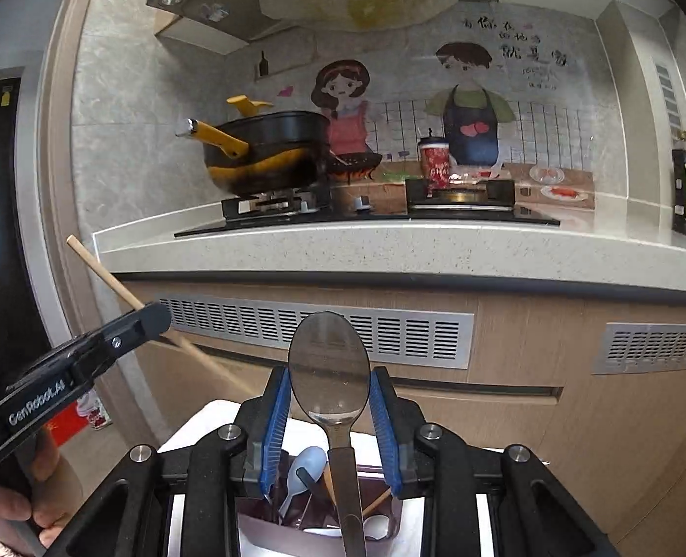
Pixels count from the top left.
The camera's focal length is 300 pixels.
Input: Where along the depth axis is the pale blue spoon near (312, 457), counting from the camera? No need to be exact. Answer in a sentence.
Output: It's about 276 mm away.
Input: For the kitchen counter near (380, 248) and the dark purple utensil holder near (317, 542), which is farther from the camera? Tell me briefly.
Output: The kitchen counter, by depth.
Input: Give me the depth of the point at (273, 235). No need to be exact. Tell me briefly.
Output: Close to 375 mm.
